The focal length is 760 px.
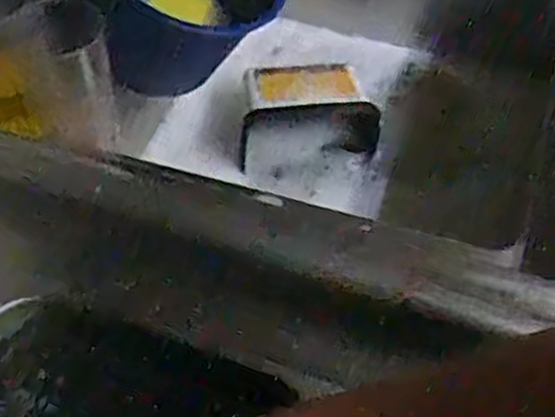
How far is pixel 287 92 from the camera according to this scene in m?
1.049

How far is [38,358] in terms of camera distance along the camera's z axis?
649 millimetres

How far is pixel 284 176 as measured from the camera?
3.484ft

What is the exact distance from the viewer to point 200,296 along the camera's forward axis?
2.114 ft

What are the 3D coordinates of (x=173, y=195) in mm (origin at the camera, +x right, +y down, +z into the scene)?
(-91, -11, 669)

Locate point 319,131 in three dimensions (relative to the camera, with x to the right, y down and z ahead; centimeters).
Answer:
(5.7, -10.5, 104.9)

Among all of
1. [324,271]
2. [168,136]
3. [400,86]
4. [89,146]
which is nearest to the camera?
[324,271]

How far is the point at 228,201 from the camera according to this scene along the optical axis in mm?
685

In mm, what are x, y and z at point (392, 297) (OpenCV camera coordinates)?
(90, 70, 596)

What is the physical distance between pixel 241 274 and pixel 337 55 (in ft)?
2.285

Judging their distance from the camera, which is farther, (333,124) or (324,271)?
(333,124)

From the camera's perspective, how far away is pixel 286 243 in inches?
25.00

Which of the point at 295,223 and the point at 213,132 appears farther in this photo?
the point at 213,132

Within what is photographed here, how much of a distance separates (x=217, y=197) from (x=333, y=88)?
423 millimetres

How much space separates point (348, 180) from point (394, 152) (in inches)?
3.10

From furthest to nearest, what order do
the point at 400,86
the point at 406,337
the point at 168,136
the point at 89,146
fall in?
the point at 400,86
the point at 168,136
the point at 89,146
the point at 406,337

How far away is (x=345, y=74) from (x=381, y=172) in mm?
146

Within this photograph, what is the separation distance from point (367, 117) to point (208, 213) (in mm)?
448

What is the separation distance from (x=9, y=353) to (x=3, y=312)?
3.5 cm

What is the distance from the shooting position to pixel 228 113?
1.033m

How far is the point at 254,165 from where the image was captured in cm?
105.6

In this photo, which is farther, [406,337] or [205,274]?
[205,274]

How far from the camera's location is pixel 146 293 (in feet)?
2.163
